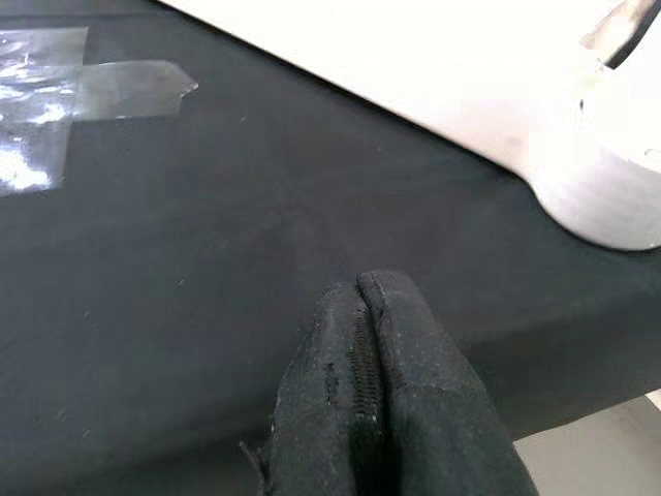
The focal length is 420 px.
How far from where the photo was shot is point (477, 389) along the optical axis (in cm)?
5.8

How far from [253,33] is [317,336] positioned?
226 millimetres

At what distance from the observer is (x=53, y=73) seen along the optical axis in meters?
0.23

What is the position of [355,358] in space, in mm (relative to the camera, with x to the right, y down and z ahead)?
(3, 16, 63)

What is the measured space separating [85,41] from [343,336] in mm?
275

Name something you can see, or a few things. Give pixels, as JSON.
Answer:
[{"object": "tabletop", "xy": [279, 186]}]

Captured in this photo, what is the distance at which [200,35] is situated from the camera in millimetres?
259

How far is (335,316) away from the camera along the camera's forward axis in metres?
0.07

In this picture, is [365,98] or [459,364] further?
[365,98]

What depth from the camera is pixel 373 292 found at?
7.9 centimetres

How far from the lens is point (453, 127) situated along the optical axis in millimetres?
190

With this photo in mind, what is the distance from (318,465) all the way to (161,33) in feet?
0.93

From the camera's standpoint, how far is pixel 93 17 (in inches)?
10.53

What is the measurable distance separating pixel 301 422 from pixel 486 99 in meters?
0.18

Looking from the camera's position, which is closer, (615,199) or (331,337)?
(331,337)

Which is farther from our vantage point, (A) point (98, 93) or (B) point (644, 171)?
(A) point (98, 93)

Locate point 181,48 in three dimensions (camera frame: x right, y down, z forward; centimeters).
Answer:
(-9.1, -12.0, 25.0)

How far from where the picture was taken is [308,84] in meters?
0.23
